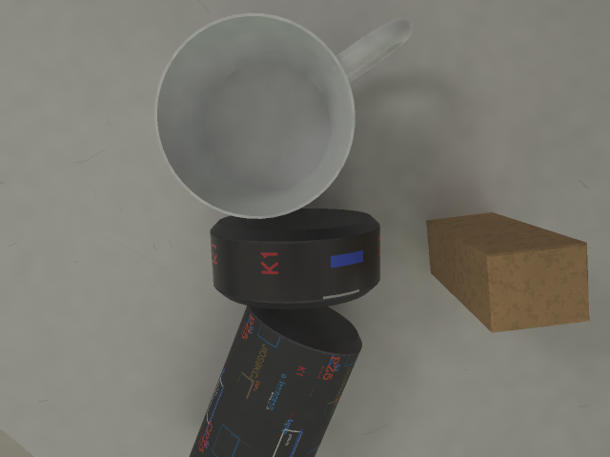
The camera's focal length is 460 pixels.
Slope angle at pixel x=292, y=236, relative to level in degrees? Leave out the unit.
44
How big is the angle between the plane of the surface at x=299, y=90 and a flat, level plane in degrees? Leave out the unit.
0
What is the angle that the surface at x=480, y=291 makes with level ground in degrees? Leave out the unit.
90
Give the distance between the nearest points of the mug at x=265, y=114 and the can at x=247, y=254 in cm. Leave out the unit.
0.4
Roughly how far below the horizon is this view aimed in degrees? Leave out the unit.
81
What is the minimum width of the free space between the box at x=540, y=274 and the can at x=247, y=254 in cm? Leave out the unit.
3.4
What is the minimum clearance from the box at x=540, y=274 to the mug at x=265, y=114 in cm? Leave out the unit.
6.5
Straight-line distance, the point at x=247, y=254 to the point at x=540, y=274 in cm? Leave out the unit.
11.9
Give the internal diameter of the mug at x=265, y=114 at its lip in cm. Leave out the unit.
8.3
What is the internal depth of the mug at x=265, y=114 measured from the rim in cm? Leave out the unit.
6.7
